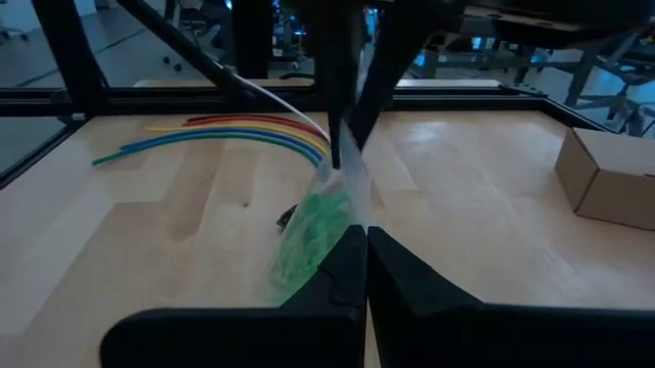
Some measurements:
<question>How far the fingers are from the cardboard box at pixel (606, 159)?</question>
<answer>320 mm</answer>
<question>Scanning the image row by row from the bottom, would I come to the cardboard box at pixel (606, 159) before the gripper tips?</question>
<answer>no</answer>
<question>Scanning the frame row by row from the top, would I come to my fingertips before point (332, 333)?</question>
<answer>yes</answer>
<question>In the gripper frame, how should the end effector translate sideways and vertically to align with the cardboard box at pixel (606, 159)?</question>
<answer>right 246 mm, then down 30 mm</answer>
